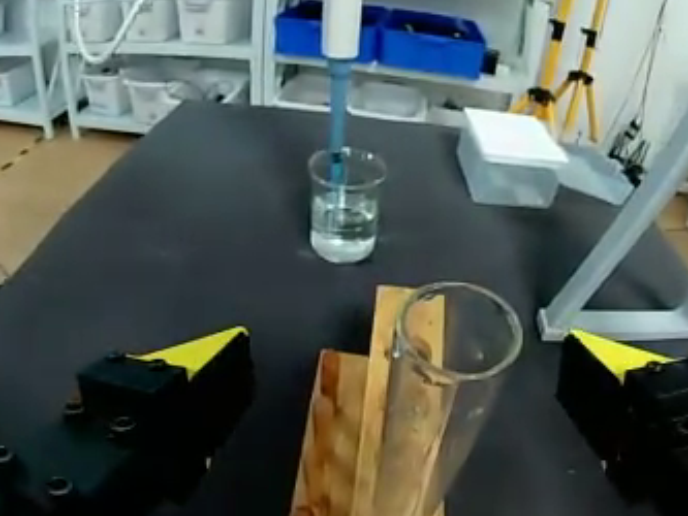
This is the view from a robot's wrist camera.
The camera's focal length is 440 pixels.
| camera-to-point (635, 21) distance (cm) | 169.5 |
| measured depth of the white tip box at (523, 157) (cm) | 42.9 |
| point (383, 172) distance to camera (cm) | 35.5 |
